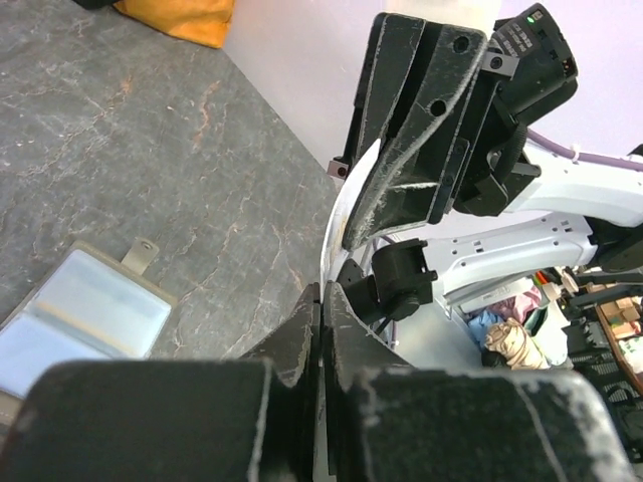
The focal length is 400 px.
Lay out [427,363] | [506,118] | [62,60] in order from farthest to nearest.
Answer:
[427,363]
[62,60]
[506,118]

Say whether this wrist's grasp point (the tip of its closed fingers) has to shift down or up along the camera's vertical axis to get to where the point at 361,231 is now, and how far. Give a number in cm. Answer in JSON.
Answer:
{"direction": "up", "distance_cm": 2.4}

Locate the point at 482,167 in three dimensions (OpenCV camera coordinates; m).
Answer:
(0.120, -0.058, 0.304)

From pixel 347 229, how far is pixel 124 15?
56.1cm

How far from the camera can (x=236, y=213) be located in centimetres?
51.6

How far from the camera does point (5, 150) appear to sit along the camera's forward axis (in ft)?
1.100

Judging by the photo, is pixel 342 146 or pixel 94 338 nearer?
pixel 94 338

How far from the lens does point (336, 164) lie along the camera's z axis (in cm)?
24.8

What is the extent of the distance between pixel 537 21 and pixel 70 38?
0.483 m

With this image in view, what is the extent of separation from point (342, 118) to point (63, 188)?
0.500 metres

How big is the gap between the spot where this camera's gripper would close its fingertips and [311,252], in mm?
450

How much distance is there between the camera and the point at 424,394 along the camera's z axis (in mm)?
32

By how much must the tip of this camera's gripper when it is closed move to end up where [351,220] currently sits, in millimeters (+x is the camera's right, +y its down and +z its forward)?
(12, -29, 17)

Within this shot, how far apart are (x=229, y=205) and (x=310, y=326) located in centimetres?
43.8

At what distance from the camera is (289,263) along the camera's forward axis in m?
0.547

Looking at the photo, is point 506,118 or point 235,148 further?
point 235,148

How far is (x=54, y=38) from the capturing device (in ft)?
1.414

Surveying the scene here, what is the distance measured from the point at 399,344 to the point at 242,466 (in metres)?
0.654

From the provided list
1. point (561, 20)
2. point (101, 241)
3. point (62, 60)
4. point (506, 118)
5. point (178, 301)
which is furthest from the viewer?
point (561, 20)

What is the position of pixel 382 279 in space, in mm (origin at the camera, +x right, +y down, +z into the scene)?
(70, 48, 505)

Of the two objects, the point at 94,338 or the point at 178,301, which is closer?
the point at 94,338

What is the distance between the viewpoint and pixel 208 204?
48.6cm

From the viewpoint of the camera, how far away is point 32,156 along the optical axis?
13.78 inches

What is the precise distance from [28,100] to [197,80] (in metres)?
0.260

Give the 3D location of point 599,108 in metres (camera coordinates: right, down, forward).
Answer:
(0.417, -0.205, 0.598)

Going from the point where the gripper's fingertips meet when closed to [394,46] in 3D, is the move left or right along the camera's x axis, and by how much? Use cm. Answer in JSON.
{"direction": "right", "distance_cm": 3.5}

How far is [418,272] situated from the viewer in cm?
48.5
